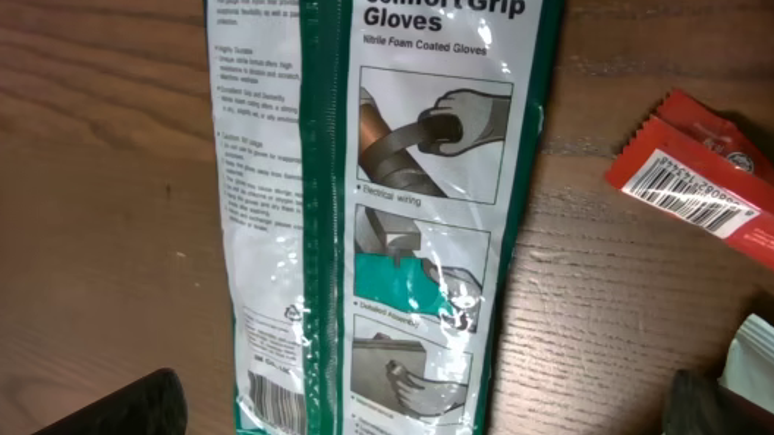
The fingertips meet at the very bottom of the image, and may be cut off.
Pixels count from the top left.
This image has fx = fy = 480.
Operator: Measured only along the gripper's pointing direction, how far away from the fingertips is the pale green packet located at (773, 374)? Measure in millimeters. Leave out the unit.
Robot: 45
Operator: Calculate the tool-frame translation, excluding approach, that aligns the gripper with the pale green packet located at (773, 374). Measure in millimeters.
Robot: right: 110, down: 28
